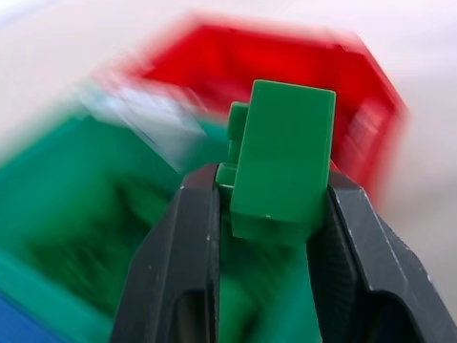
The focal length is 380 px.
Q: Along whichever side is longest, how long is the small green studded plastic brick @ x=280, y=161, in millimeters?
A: close to 38 millimeters
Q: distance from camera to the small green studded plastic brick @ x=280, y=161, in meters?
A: 0.082 meters from the camera.
